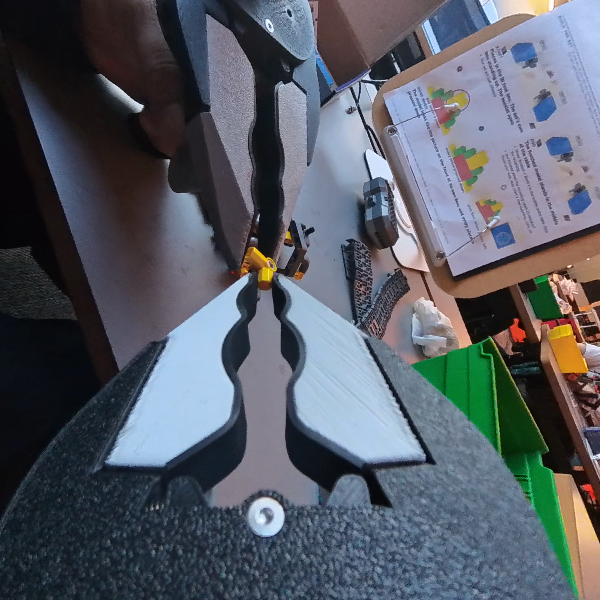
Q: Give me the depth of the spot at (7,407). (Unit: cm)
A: 19.0cm
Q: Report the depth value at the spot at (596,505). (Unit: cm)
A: 169.5cm
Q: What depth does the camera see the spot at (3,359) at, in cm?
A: 20.2cm
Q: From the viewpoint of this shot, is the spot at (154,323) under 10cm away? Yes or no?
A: no
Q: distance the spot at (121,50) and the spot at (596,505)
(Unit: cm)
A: 243.6cm
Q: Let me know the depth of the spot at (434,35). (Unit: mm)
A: 2175mm
